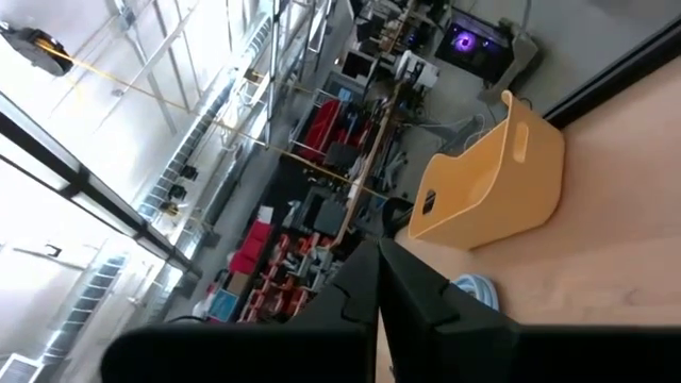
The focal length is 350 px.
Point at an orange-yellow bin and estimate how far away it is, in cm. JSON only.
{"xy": [495, 185], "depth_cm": 31.6}
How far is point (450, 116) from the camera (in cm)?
347.8
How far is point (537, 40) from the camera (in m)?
2.500
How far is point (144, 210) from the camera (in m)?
3.542
